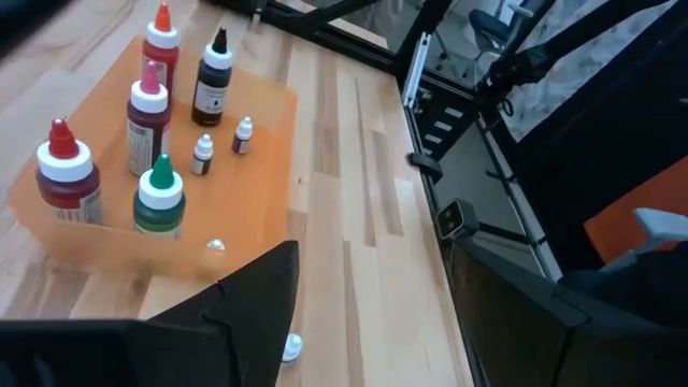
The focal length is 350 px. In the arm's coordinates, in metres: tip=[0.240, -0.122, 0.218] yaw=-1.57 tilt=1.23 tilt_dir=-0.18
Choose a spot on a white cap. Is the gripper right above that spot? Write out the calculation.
White cap: pixel (62, 170)
Spot straight below the gripper: below the image
Error right in the image ≈ -0.148 m
Error up in the image ≈ 0.103 m
Image right, in the arm's axes = (cos(yaw), sin(yaw)) = (cos(-1.57), sin(-1.57)) = (0.001, -1.000)
Image up, in the arm's axes = (-sin(yaw), cos(yaw)) = (1.000, 0.001)
Move = error right × image right + error up × image up = -0.148 × (0.001, -1.000) + 0.103 × (1.000, 0.001) = (0.103, 0.148) m
New position = tip + move = (0.240, -0.122) + (0.103, 0.148) = (0.343, 0.026) m
Distance to move = √(0.103² + 0.148²) = 0.180 m
Lined up (within 0.02 m)? 0.180 ≥ 0.02, so no
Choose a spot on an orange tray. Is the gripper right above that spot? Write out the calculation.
Orange tray: pixel (238, 198)
Spot straight below the gripper: below the image
Error right in the image ≈ -0.039 m
Error up in the image ≈ 0.214 m
Image right, in the arm's axes = (cos(yaw), sin(yaw)) = (cos(-1.57), sin(-1.57)) = (0.001, -1.000)
Image up, in the arm's axes = (-sin(yaw), cos(yaw)) = (1.000, 0.001)
Move = error right × image right + error up × image up = -0.039 × (0.001, -1.000) + 0.214 × (1.000, 0.001) = (0.214, 0.039) m
New position = tip + move = (0.240, -0.122) + (0.214, 0.039) = (0.454, -0.083) m
Distance to move = √(0.214² + 0.039²) = 0.218 m
Lined up (within 0.02 m)? 0.218 ≥ 0.02, so no
